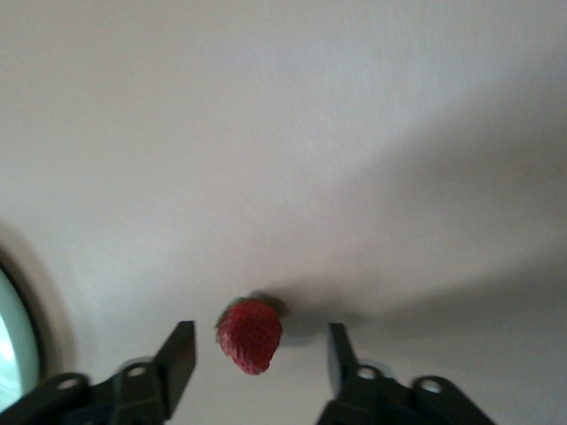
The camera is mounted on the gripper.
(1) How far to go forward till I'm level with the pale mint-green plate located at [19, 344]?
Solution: 12.4cm forward.
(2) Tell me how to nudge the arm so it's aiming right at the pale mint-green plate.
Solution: Move 21.8cm left and 6.8cm down to align with the pale mint-green plate.
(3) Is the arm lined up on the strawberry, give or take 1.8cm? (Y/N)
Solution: Y.
